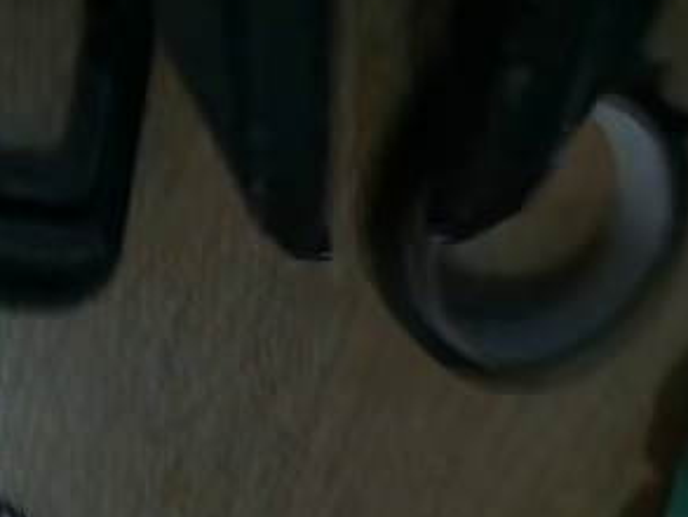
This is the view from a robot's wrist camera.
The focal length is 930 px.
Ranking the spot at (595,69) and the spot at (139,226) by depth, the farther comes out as the spot at (139,226).
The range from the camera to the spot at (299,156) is 9.0 centimetres.
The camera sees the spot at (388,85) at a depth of 13.6 centimetres.
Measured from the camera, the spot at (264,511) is 15.8 centimetres away.
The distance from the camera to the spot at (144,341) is 13.8 centimetres.
